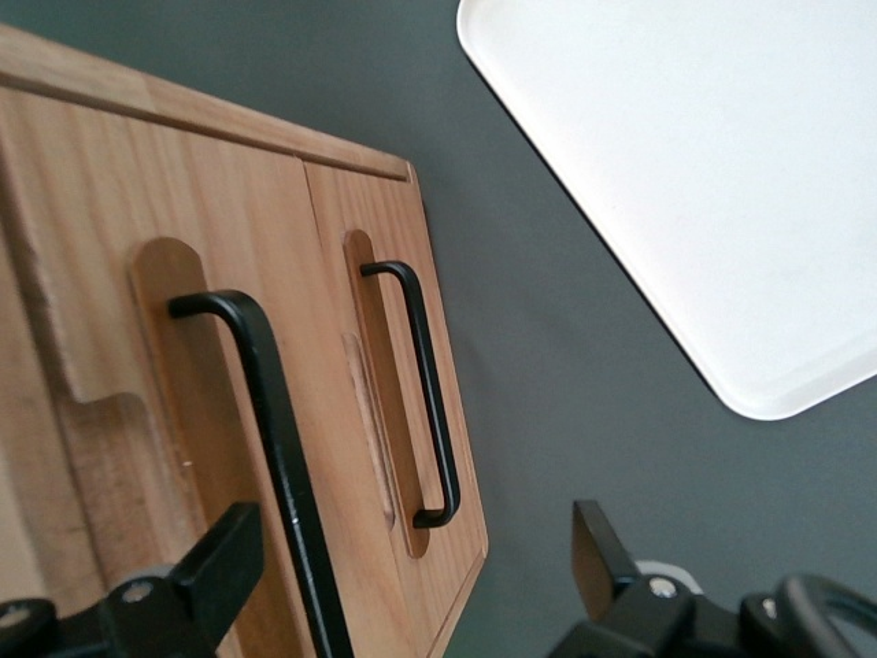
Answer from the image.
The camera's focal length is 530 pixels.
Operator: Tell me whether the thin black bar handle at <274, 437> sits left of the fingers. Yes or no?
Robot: yes
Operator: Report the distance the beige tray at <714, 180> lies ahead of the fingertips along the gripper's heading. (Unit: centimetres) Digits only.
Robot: 22.1
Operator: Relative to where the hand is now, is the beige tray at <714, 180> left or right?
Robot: right
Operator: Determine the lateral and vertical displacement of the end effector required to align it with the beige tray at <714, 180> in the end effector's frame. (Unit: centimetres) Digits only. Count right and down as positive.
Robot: 19.2, -12.8
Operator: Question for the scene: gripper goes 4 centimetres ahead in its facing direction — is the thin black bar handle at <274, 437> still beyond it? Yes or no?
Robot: no
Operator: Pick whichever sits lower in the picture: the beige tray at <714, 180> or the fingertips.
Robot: the fingertips
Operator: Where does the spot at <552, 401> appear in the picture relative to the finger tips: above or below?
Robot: above
